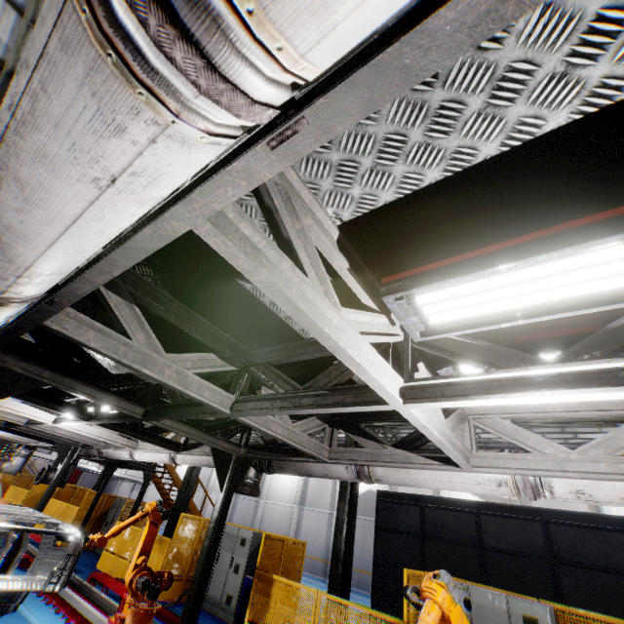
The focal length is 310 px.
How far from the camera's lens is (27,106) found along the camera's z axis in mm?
842

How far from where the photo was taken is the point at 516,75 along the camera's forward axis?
51.9 inches

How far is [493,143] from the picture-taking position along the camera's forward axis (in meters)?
1.54

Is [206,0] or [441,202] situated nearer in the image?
[206,0]

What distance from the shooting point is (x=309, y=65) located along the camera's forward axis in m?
0.70

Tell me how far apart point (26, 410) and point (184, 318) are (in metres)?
6.05

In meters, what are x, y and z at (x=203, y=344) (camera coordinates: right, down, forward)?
(-1.40, 0.42, 4.03)

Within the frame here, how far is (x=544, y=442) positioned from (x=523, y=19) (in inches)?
146

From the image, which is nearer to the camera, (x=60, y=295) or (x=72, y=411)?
(x=60, y=295)

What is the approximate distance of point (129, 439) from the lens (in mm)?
8625

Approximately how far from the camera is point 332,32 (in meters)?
0.62

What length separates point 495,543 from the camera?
34.7 feet

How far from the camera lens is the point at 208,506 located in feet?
104

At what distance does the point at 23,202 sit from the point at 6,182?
7 centimetres

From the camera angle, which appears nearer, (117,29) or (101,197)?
(117,29)

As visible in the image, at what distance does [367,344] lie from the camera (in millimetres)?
2084

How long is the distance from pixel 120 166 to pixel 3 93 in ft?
32.3

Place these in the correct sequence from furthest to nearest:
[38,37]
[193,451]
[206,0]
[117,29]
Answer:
[193,451], [38,37], [117,29], [206,0]

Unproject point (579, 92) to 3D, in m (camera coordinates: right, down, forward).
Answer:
(1.14, -0.93, 1.33)

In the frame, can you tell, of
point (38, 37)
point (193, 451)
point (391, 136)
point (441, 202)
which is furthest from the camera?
point (193, 451)

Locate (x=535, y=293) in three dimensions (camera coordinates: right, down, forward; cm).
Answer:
(136, -11, 189)

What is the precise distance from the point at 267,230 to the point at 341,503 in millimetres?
8823

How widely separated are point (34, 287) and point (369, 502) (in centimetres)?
2624
